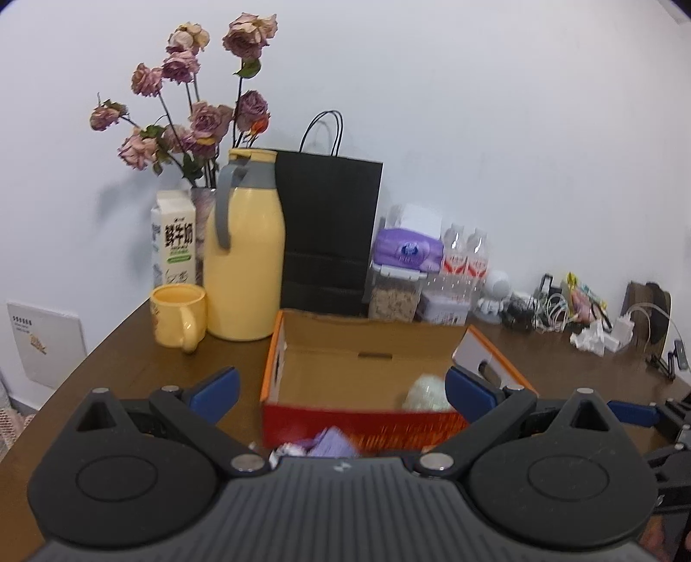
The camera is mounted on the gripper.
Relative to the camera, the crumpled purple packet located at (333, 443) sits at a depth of 0.248 meters.
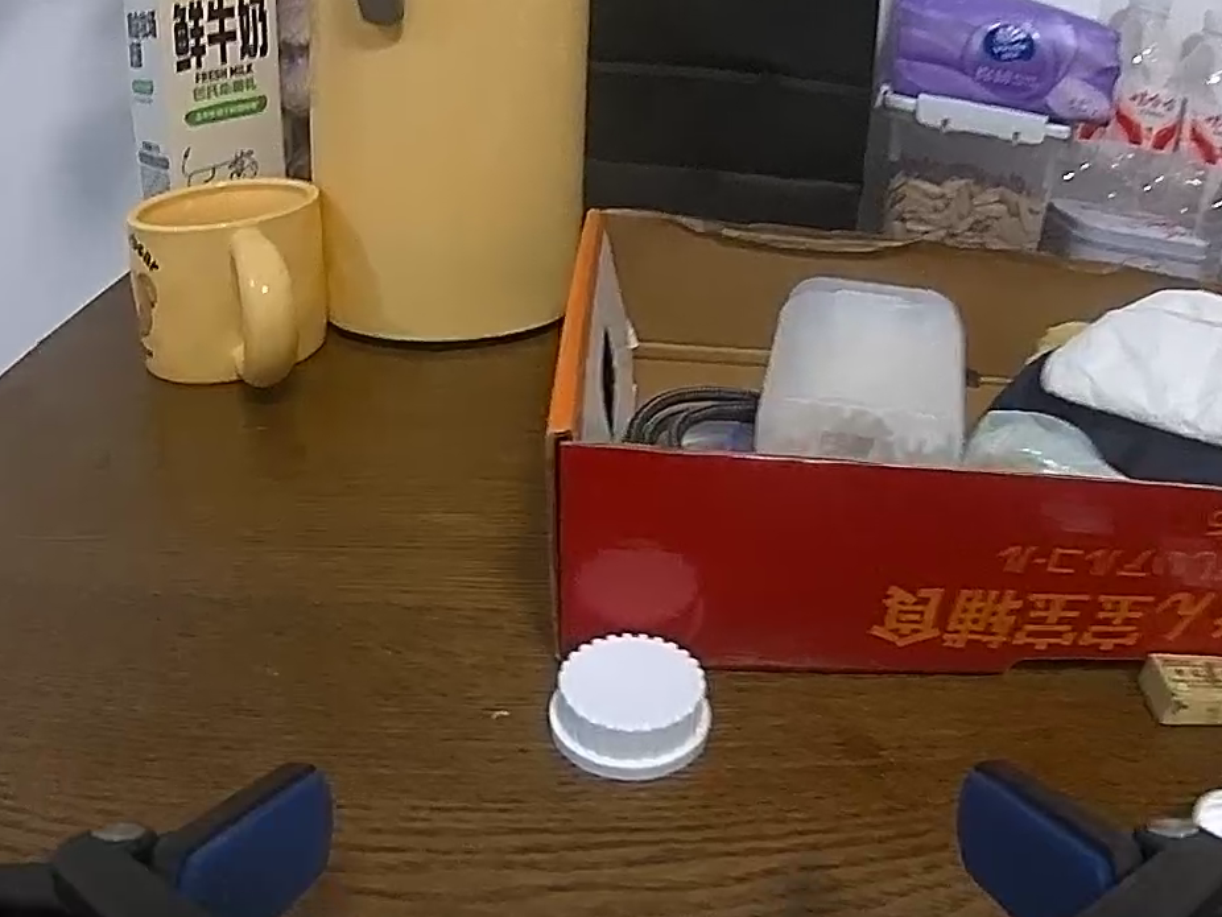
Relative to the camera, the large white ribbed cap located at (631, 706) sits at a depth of 0.239 meters.
